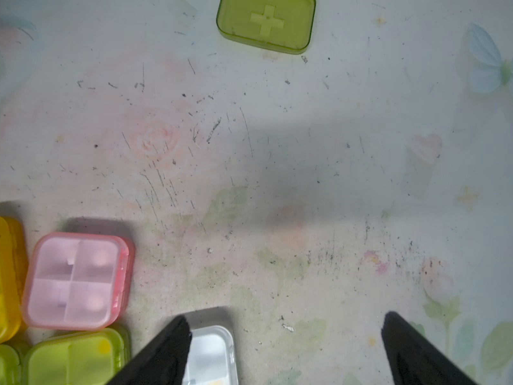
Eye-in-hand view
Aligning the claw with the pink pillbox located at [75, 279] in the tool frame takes 17.2 cm left and 4.9 cm down.
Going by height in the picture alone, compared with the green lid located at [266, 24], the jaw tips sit lower.
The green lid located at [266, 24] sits 27.1 cm from the gripper's fingertips.
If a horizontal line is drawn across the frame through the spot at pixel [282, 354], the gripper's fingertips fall above it.
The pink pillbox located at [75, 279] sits 19.1 cm from the gripper's fingertips.
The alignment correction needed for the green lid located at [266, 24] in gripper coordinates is 1.7 cm left and 14.1 cm up.
